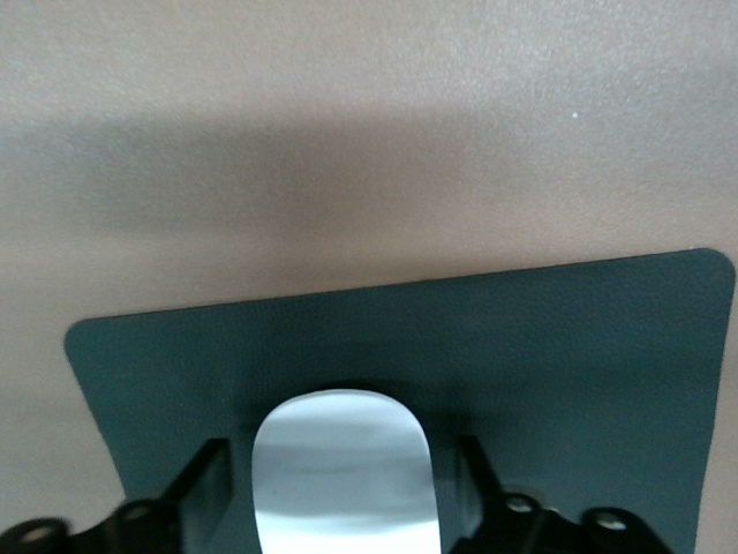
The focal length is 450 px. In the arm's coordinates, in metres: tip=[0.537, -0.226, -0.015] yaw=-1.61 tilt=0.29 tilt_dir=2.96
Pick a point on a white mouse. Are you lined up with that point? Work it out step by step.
White mouse: at (343, 478)
Going straight down, the gripper lands at: (344, 451)
Offset right in the picture ≈ 0.000 m
Offset up in the picture ≈ -0.001 m
Picture right, in the arm's axes = (cos(yaw), sin(yaw)) = (cos(-1.61), sin(-1.61)) = (-0.039, -0.999)
Picture up, in the arm's axes = (-sin(yaw), cos(yaw)) = (0.999, -0.039)
Move = offset right * picture right + offset up * picture up = 0.000 * (-0.039, -0.999) + (-0.001) * (0.999, -0.039) = (-0.001, 0.000) m
New position = tip + move = (0.537, -0.226) + (-0.001, 0.000) = (0.536, -0.226) m
Length of the move = sqrt((-0.001)^2 + 0.000^2) = 0.001 m
Lined up (within 0.02 m)? 0.001 < 0.02, so yes
